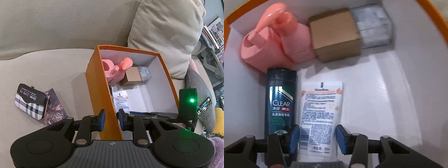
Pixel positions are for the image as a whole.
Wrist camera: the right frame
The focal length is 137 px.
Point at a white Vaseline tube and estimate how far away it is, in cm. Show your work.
Position in the image: (320, 103)
Edge pixels: (300, 120), (339, 122)
Apparent span = sqrt((339 - 300)^2 + (122 - 120)^2) = 39 px
True span ≈ 5.1 cm
Distance = focal length * true span / apparent span = 137 * 5.1 / 39 = 17.9 cm
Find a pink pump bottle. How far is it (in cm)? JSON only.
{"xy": [276, 41], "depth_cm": 16.0}
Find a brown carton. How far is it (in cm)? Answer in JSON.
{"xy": [335, 34], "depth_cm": 14.9}
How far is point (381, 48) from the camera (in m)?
0.17
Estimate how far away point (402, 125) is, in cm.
14.7
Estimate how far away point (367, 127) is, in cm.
16.0
